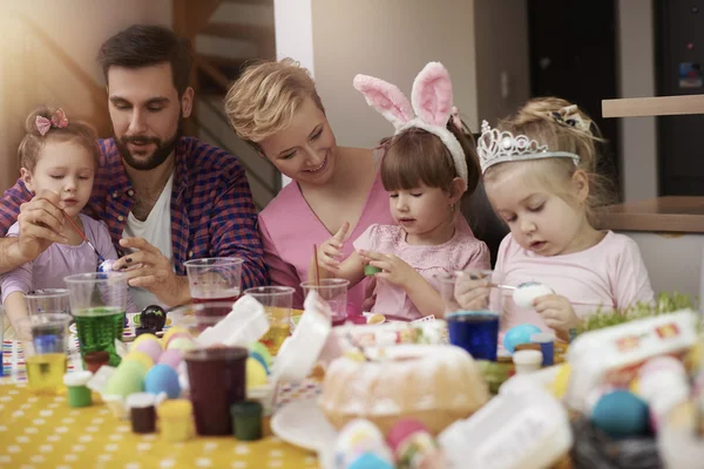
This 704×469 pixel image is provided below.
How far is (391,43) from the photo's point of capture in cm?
356

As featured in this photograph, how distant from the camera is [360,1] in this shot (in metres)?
3.35

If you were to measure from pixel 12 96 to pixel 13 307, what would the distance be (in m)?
1.19

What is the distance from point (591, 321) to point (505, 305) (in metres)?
0.18

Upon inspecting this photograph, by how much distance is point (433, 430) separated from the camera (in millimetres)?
986

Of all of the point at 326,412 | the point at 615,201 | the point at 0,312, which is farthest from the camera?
the point at 615,201

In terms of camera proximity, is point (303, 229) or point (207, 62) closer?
point (303, 229)

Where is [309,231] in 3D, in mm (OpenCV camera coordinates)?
(-132, -9, 2559)

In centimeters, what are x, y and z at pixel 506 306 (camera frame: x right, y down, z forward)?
(28, 13, 149)

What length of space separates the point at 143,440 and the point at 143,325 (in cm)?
72

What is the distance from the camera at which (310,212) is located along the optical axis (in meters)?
2.58

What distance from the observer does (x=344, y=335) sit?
4.00ft

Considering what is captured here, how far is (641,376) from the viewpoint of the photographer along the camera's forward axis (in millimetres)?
846

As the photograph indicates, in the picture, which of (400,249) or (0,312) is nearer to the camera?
(0,312)

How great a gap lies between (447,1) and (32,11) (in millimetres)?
1987

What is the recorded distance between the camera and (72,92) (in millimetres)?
3035

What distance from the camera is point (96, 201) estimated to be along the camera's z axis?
2678mm

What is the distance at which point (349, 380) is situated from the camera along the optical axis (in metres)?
0.99

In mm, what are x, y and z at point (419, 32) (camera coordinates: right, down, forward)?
(308, -924, 3803)

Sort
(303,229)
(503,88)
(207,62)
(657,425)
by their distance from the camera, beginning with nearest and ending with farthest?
(657,425)
(303,229)
(207,62)
(503,88)

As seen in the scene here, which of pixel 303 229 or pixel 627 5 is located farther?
pixel 627 5

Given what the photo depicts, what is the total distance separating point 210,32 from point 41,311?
6.55 ft

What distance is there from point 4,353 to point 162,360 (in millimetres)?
627
